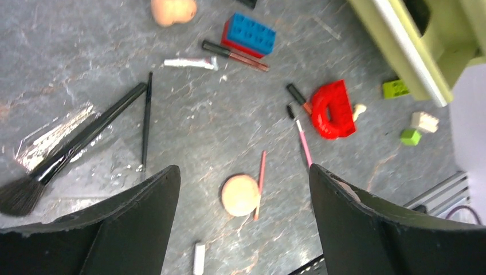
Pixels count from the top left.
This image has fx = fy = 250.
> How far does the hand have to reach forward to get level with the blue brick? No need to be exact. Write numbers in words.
Twenty-three centimetres
